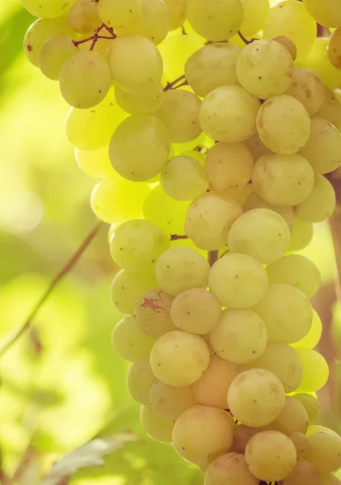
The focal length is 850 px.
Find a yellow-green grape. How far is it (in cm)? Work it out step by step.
Pixel: (140, 147)
Endpoints: (128, 179), (150, 115)
Size in the image = √((150 - 128)² + (179 - 115)²) = 68 px
Real size ≈ 1.9 cm
Distance = focal length · real size / size in the image = 850 · 1.9 / 68 = 23.8 cm
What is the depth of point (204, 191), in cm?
23.5
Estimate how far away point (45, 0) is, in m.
0.220
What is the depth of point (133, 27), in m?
0.225
